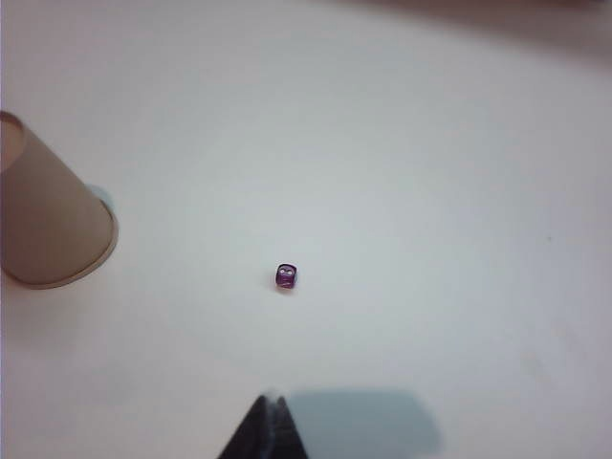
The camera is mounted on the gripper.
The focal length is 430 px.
### How far are the tips of the gripper jaws from the purple die?
180 millimeters

